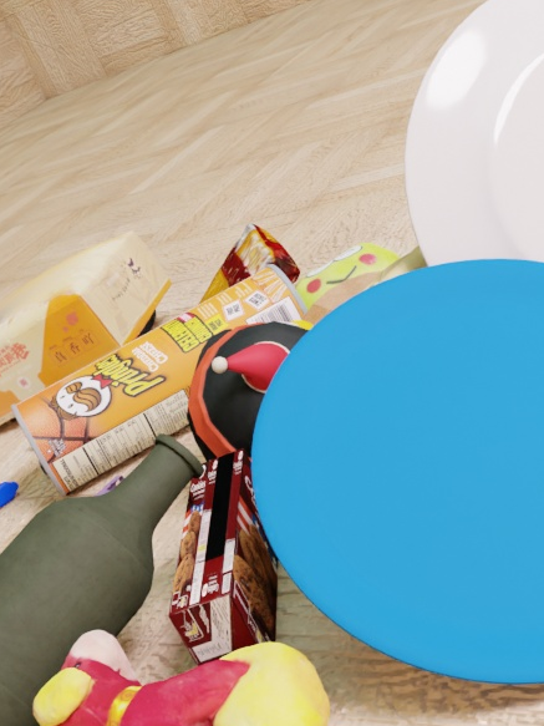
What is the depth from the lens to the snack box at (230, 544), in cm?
59.7
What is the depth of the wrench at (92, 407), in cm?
97.5
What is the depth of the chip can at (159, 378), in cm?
83.1
